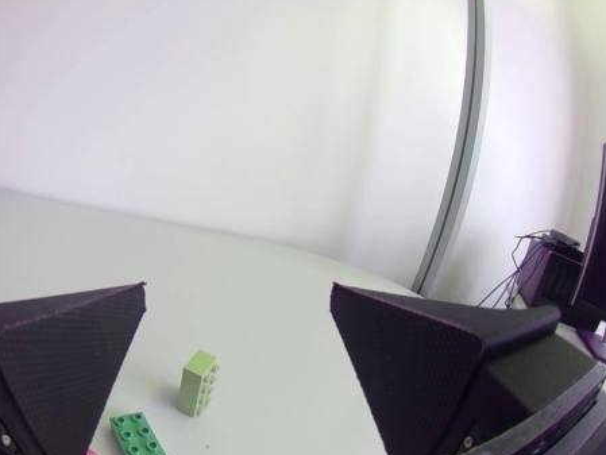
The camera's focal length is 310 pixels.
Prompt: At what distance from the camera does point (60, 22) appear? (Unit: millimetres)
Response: 488 millimetres.

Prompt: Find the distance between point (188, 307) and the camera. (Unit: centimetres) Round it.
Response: 42 centimetres.

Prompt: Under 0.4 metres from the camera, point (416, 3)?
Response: No.

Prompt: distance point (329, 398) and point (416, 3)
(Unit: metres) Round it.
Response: 1.03 metres.

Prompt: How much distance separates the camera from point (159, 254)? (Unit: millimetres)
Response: 551 millimetres.

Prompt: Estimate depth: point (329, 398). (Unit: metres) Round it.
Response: 0.32 metres.

